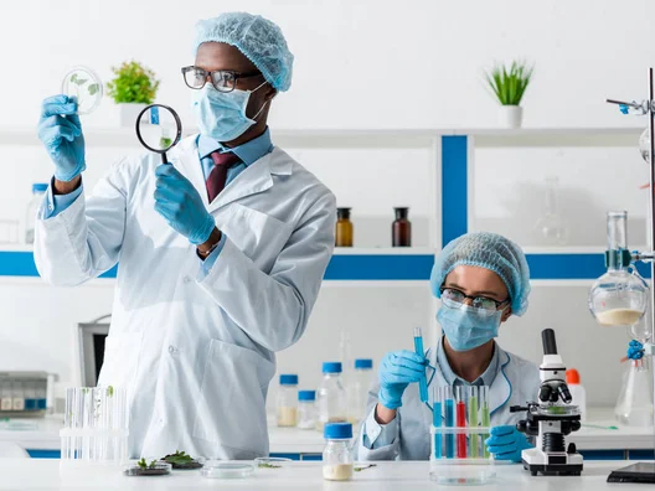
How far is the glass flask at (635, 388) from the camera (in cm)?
301.6
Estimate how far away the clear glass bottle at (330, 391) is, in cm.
323.6
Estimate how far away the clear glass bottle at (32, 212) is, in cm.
334.4
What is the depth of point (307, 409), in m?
3.150
